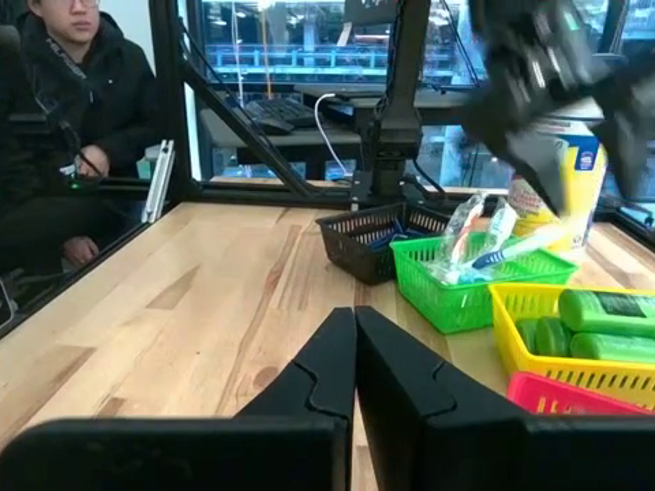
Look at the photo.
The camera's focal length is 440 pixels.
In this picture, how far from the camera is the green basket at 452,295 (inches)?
It's roughly 16 in from the lens.
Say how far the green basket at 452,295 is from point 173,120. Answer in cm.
Straight line: 58 cm.
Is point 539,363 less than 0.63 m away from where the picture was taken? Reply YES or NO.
YES.
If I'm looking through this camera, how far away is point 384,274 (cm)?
Somewhere near 51 cm.
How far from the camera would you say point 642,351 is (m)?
It's about 0.31 m away.
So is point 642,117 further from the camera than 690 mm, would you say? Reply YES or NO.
NO.
